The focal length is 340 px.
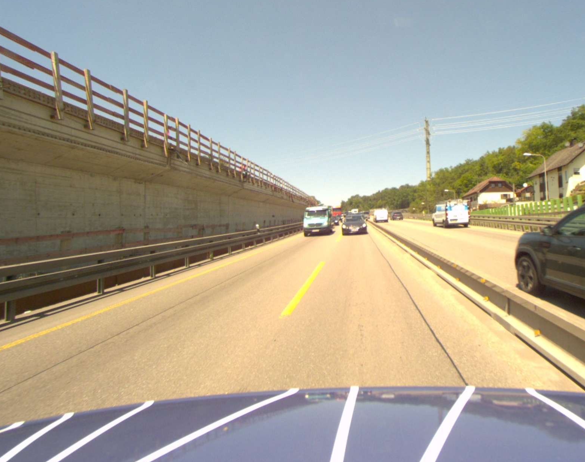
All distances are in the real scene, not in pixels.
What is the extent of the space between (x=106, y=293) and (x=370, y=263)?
7.42 m

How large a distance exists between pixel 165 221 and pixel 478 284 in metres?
15.6

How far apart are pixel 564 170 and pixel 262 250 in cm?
5712

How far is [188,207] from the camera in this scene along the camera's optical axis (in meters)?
20.0

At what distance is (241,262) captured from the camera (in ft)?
45.8

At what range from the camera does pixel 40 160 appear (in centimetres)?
1104

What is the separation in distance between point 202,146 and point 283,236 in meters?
13.0

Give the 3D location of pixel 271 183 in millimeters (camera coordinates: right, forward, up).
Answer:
(-1648, 33701, 4589)

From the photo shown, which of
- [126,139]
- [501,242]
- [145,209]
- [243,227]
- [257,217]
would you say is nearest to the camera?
[126,139]

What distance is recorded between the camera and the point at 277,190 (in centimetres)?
3611

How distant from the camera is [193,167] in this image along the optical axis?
1834 centimetres

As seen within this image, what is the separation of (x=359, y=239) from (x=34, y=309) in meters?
15.6

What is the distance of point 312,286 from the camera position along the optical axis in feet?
27.1

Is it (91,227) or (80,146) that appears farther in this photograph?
(91,227)

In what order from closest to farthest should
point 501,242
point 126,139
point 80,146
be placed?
point 80,146 → point 126,139 → point 501,242

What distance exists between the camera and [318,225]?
25.5 m

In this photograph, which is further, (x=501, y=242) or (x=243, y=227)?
(x=243, y=227)

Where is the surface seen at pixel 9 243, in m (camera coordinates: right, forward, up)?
(-7.24, 10.64, -0.30)

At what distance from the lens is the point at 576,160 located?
155 ft

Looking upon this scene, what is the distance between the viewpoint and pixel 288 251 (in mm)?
16933

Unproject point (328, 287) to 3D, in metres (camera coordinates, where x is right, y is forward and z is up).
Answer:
(0.89, 7.93, -1.29)

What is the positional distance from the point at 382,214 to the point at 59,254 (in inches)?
1559
